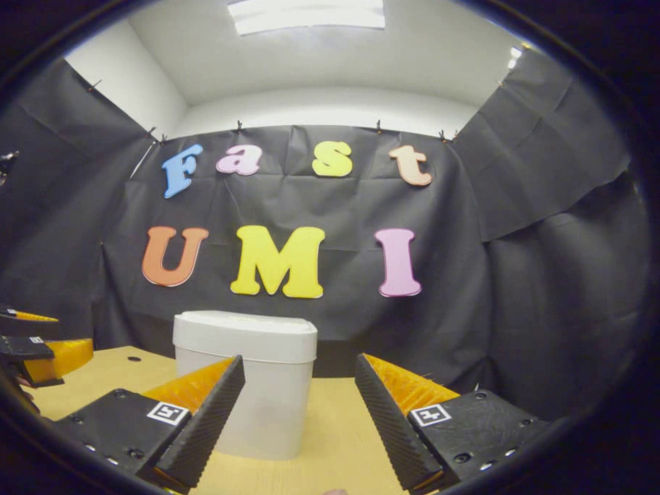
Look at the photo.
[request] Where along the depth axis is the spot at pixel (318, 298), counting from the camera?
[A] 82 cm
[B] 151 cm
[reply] A
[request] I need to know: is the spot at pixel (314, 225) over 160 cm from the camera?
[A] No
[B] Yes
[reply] A
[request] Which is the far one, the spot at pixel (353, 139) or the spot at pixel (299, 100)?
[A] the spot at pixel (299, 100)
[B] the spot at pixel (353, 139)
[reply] A
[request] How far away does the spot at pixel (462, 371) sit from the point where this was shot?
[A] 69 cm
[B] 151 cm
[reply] A
